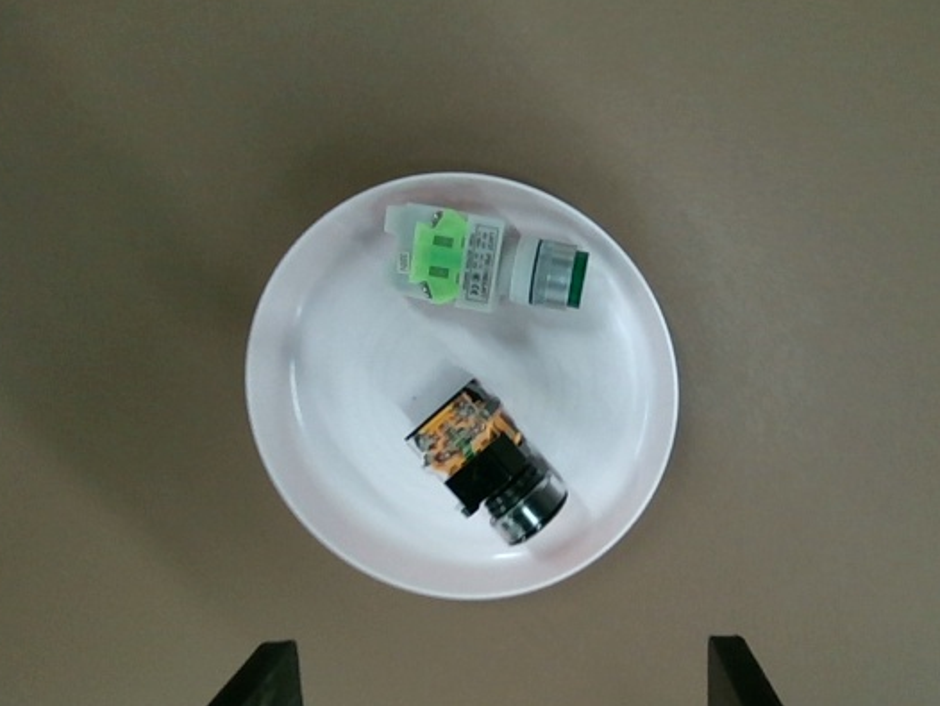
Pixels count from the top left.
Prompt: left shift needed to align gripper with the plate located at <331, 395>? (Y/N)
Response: Y

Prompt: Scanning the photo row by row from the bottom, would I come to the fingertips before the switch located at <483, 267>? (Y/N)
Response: Y

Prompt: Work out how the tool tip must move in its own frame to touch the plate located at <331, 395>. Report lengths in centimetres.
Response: 8.6 left, 4.3 up, 15.6 forward

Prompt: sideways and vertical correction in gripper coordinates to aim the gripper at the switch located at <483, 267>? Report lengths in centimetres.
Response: 1.3 left, 9.7 up

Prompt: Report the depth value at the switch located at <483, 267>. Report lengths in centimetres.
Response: 26.7

